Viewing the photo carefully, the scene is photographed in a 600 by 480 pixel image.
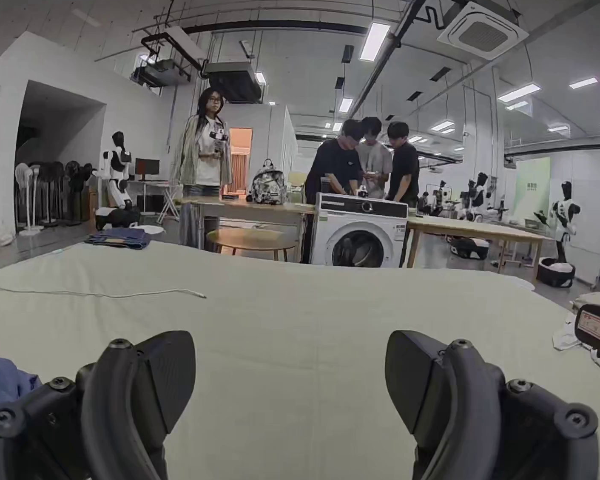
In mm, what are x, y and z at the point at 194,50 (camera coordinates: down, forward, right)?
(-3539, 3305, -1942)

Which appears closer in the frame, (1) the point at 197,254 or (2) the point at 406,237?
(1) the point at 197,254

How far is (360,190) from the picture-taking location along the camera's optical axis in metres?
1.992

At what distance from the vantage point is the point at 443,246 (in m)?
4.753

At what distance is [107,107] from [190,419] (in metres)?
5.511

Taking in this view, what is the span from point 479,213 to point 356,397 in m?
4.558

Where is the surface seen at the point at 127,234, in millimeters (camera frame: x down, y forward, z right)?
(-12, 902, -766)

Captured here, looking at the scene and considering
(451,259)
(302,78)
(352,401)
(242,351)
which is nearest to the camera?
(352,401)

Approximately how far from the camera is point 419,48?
4738mm

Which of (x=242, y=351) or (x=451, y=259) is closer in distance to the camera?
(x=242, y=351)

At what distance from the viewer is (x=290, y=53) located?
6.063 metres

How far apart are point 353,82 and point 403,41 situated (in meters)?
3.177

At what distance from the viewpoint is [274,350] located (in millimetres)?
436

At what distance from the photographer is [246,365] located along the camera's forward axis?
38.1cm

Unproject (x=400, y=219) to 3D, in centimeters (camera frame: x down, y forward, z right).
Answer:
(-12.7, 148.0, 65.2)

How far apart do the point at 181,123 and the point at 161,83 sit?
4.102 ft

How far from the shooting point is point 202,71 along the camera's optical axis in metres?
4.586

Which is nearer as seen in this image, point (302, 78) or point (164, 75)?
point (164, 75)

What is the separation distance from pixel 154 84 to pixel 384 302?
6979mm

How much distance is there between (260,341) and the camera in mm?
457

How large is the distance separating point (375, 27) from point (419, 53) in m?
4.062

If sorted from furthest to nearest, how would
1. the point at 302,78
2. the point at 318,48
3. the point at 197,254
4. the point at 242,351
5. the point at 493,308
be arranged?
1. the point at 302,78
2. the point at 318,48
3. the point at 197,254
4. the point at 493,308
5. the point at 242,351

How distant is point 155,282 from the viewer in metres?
0.606
